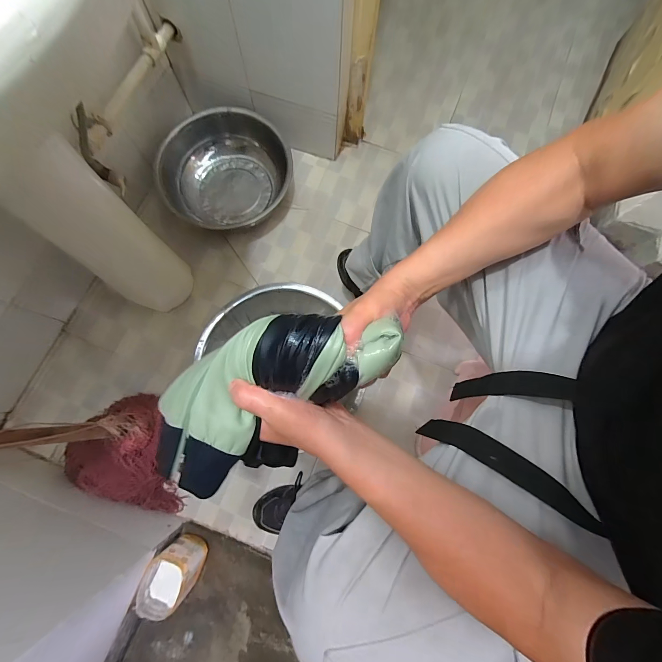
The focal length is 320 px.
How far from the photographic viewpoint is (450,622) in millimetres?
279

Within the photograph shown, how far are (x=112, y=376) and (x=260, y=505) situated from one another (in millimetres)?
498

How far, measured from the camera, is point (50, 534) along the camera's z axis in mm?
614

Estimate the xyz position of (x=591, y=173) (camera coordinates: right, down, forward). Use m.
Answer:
(0.237, -0.144, 0.291)

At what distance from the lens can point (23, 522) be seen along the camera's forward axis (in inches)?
24.18

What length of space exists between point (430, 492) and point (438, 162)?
0.39 m

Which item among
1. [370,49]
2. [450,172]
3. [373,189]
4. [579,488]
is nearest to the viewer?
[579,488]

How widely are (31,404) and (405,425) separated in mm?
945

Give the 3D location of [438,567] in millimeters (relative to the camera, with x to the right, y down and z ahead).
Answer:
(97, 214, 288)

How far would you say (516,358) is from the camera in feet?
1.23

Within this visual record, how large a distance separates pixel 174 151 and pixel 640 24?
1394 millimetres

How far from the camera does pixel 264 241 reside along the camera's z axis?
0.93 meters

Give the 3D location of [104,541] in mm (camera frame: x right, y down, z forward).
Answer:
(-446, 413, 625)

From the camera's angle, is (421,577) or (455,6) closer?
(421,577)

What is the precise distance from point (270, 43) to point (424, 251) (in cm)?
75.9

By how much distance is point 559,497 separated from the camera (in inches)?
12.70

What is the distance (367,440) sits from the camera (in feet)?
1.06

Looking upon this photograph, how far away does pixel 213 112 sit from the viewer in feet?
2.91

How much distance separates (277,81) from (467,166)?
2.318 ft

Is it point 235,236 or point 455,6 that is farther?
point 455,6

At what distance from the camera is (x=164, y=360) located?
82.4 centimetres

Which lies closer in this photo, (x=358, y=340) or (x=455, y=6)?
(x=358, y=340)

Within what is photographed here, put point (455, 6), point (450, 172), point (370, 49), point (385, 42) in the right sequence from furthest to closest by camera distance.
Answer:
1. point (455, 6)
2. point (385, 42)
3. point (370, 49)
4. point (450, 172)
